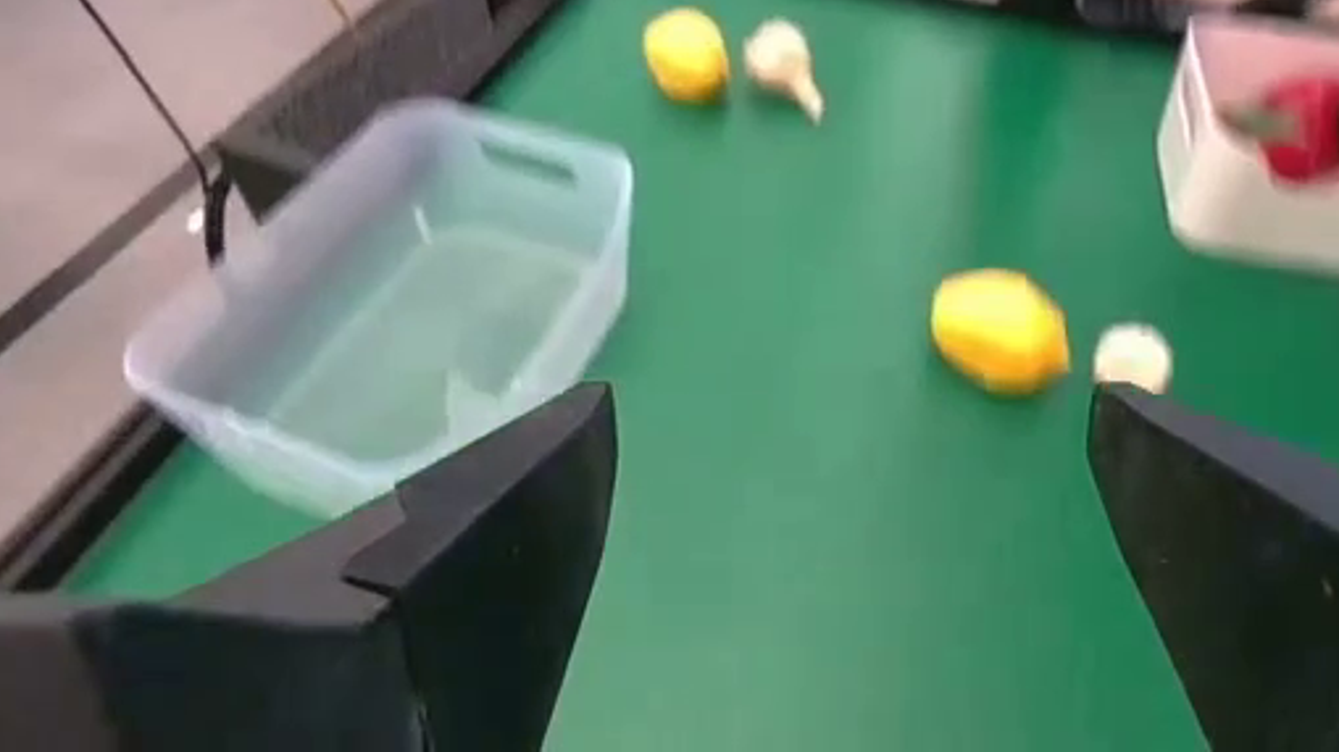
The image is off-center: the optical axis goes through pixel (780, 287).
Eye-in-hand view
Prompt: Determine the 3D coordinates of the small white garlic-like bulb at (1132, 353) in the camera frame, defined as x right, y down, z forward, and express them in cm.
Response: (17.6, 3.3, 42.4)

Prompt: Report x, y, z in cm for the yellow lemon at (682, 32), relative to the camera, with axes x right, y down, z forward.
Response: (-6.7, -17.6, 58.6)

